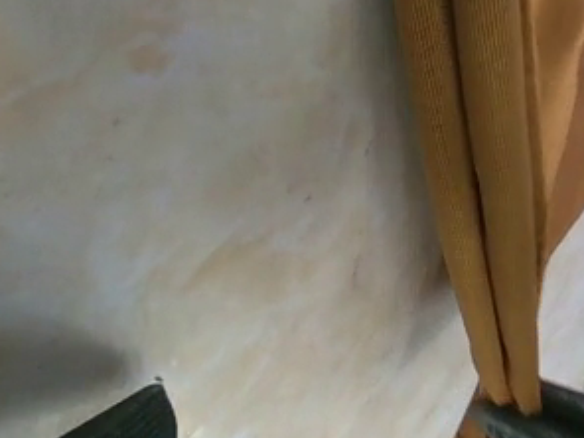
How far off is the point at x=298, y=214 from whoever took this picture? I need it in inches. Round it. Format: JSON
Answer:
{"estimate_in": 7}
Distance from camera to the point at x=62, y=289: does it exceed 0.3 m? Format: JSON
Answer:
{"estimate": false}
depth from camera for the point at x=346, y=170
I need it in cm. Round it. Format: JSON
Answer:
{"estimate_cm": 18}
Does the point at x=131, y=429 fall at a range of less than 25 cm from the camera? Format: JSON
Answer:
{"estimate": true}
